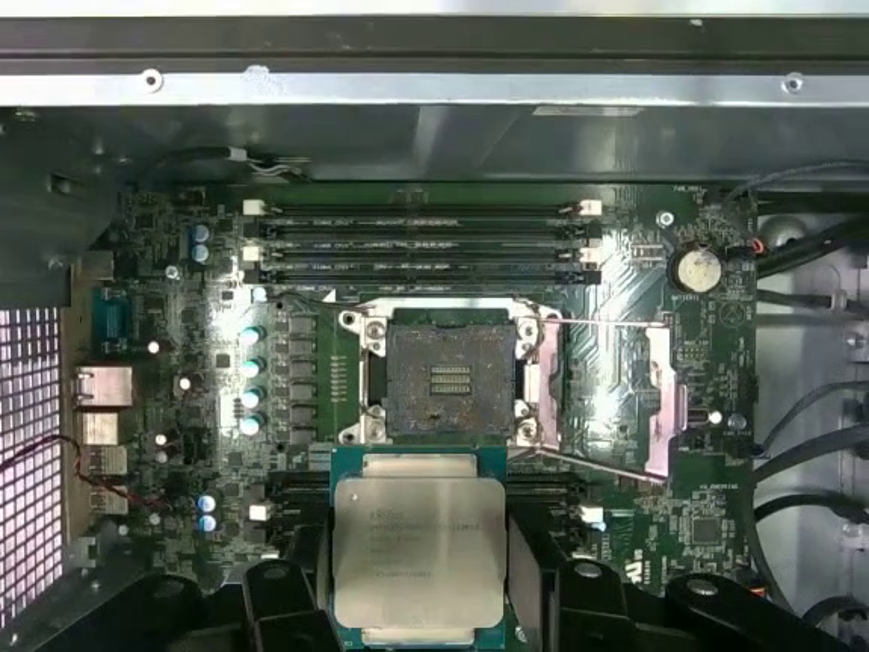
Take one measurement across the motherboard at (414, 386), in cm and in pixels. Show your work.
Physical span ≈ 30.2 cm
Endpoints: (80, 385), (754, 388)
Apparent span = √((754 − 80)² + (388 − 385)²) = 674 px
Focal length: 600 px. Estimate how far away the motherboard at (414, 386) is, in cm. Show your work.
Depth = focal length × physical span / apparent span = 600 × 30.2 / 674 = 26.9 cm
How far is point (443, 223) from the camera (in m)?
0.278
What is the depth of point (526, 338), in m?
0.273
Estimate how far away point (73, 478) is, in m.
0.252
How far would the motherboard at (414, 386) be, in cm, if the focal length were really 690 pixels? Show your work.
Depth = focal length × physical span / apparent span = 690 × 30.2 / 674 = 30.9 cm
